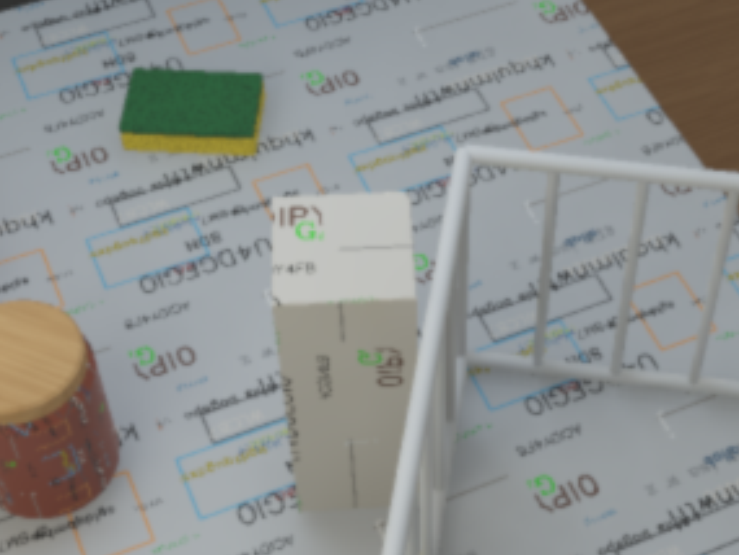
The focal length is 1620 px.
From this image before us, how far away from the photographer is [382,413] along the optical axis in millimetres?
885

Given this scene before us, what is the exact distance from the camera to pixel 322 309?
81.0cm

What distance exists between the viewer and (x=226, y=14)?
1.236 meters

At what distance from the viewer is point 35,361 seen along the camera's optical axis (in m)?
0.898

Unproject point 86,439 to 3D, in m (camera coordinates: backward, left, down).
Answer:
(-0.926, 0.159, 0.092)

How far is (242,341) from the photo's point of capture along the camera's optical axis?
104.4 cm

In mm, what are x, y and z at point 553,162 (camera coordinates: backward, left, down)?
(-863, -99, -62)

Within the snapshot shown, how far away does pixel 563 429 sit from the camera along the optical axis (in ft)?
3.260

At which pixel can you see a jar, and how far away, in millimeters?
(29,408), 881 millimeters

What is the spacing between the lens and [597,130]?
115.0 cm

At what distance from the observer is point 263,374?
1027mm
